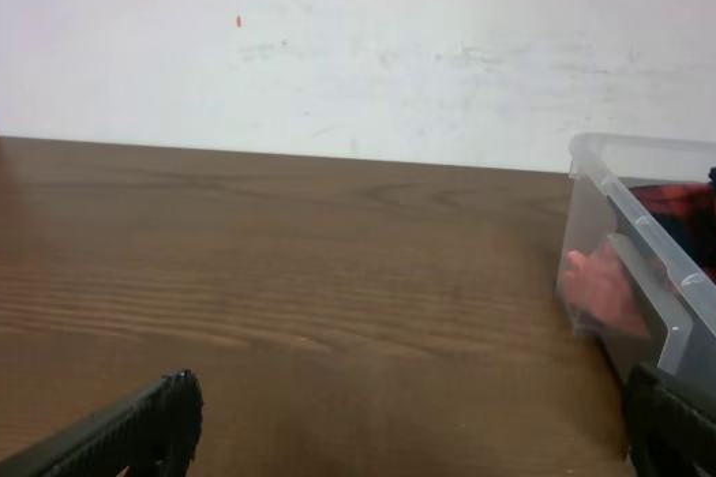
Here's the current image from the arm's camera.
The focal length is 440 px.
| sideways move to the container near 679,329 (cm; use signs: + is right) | +13.7 |
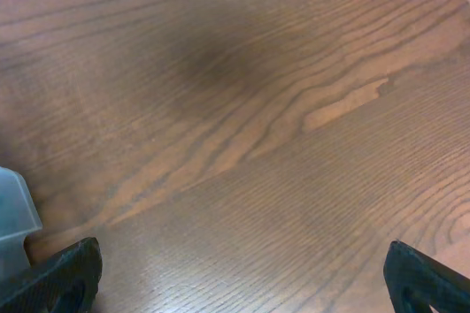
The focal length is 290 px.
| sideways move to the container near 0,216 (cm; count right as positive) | -20.1 |
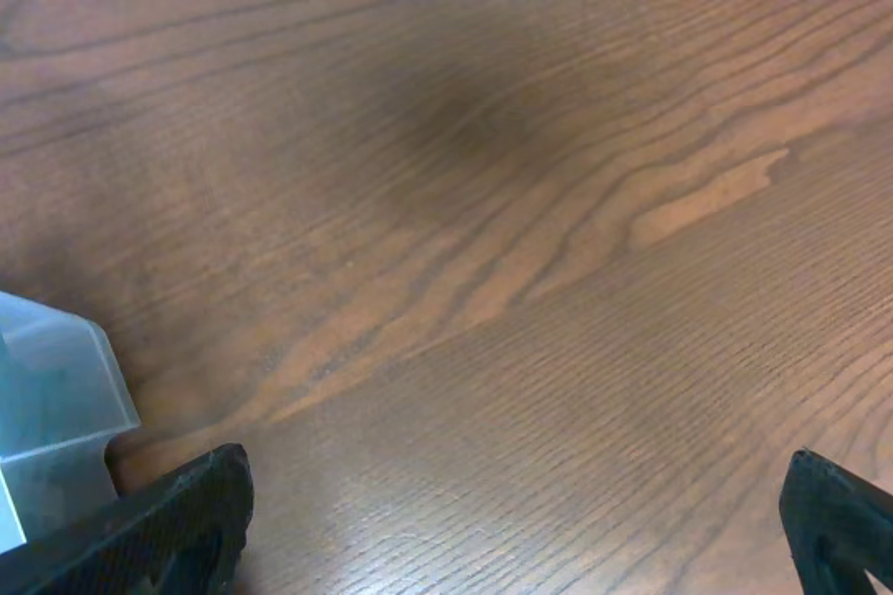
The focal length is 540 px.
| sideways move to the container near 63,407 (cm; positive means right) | -20.2 |
